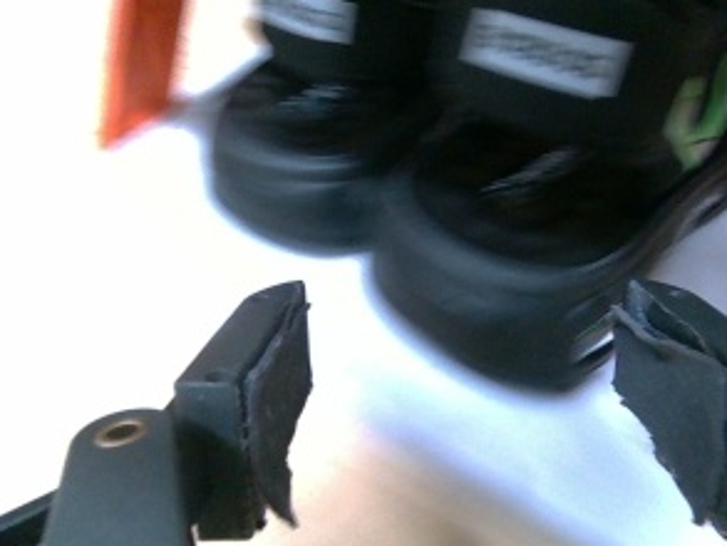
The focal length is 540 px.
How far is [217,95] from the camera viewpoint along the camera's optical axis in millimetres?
232

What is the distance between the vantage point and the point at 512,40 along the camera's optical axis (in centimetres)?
10.4

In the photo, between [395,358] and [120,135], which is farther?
[120,135]

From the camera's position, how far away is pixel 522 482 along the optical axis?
11.9cm

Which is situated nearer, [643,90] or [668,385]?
[668,385]

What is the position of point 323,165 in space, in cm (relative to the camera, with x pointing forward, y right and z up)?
(15.9, -1.1, 3.1)

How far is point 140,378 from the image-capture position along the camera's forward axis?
15.6 centimetres

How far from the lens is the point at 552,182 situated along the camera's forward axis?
0.438ft

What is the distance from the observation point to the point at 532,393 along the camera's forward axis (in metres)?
0.137

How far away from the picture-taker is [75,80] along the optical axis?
0.258 meters

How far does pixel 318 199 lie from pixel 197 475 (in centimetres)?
10.3

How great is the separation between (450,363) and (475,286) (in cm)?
2.9

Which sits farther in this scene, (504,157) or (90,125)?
(90,125)

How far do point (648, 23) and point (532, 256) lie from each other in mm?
51

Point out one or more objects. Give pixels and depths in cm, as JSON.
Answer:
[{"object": "black shoes", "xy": [492, 229], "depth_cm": 12.6}]

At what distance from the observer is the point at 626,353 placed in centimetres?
8.7

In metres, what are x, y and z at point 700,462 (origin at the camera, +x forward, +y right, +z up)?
(0.071, 0.047, -0.027)

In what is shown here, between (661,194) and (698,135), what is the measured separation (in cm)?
1.9
